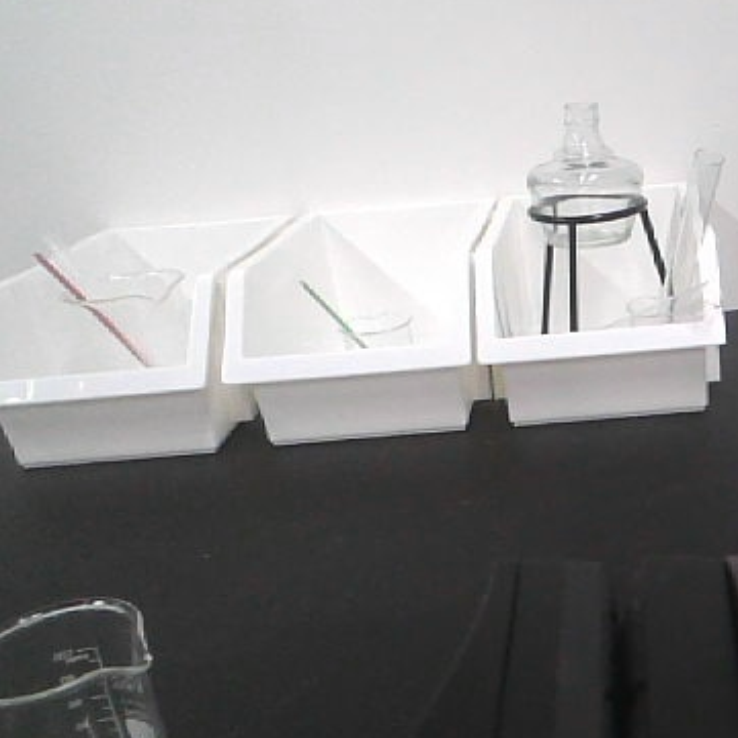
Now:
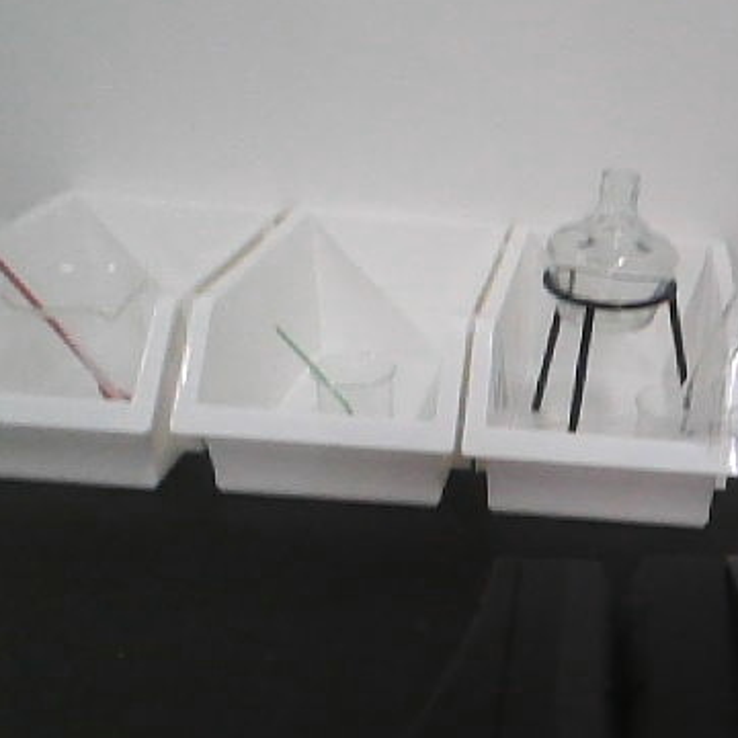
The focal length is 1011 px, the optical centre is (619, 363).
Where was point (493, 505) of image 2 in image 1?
[514, 419]
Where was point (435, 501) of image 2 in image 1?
[463, 424]
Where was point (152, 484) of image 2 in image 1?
[213, 448]
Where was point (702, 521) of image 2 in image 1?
[700, 405]
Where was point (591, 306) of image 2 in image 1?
[573, 222]
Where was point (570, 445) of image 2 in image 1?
[574, 342]
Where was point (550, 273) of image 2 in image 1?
[534, 207]
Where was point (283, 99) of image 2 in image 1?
[281, 116]
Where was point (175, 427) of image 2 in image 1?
[226, 381]
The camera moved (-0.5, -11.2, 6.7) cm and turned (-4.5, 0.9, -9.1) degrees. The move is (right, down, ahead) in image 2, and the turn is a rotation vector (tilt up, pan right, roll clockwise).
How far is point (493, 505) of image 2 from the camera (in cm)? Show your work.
In image 1: (514, 419)
Lens distortion: small
Corrected for the turn = (514, 419) rotated by (4.5, -0.9, 9.1) degrees = (497, 321)
Parallax in y = 321 − 505 = -184 px
Pixels from centre = 321 − 363 = -42 px
Depth = (focal length × move down − pixels from centre × move ahead) / parallax = (1011 × (-11.2) − (-42) × 6.7) / (-184) = (-11323.2 − (-281.4)) / (-184) = -11041.8 / (-184) = 60.0 cm
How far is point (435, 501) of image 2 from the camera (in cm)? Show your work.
In image 1: (463, 424)
Lens distortion: small
Corrected for the turn = (463, 424) rotated by (4.5, -0.9, 9.1) degrees = (445, 318)
Parallax in y = 318 − 501 = -183 px
Pixels from centre = 318 − 363 = -45 px
Depth = (focal length × move down − pixels from centre × move ahead) / parallax = (1011 × (-11.2) − (-45) × 6.7) / (-183) = (-11323.2 − (-301.5)) / (-183) = -11021.7 / (-183) = 60.2 cm
